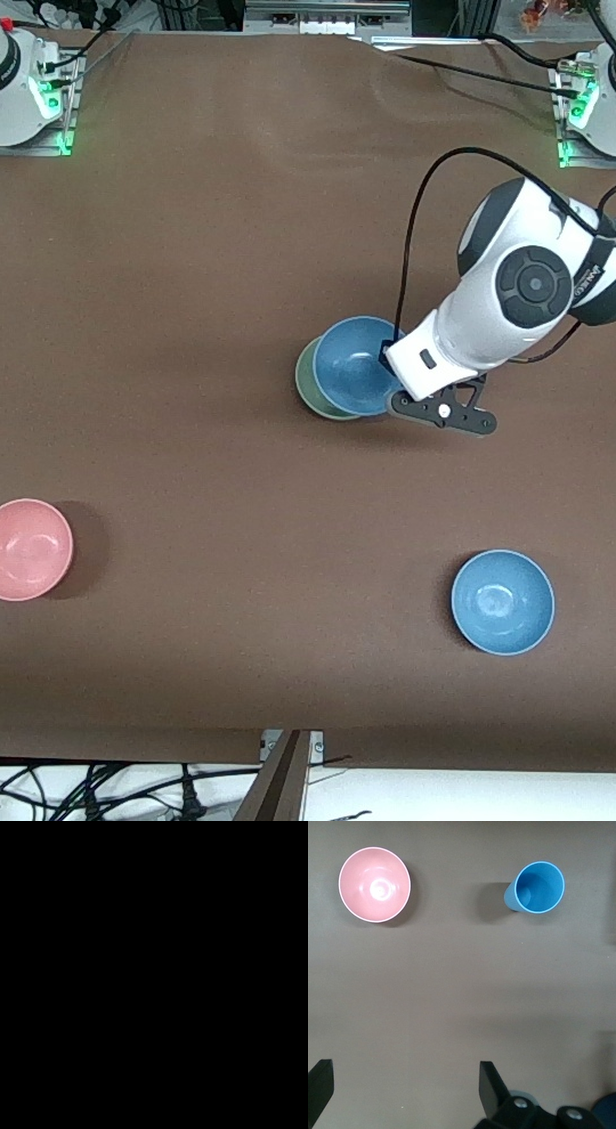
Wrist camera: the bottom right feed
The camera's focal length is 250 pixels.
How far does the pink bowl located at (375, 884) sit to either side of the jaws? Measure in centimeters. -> In the left-right direction, the pink bowl located at (375, 884) is displaced from the claw by 8.9 centimeters to the left.
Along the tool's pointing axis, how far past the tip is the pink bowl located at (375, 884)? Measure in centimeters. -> In the pointing direction, the distance still to close between the jaws and the pink bowl located at (375, 884) is 37.3 centimeters.
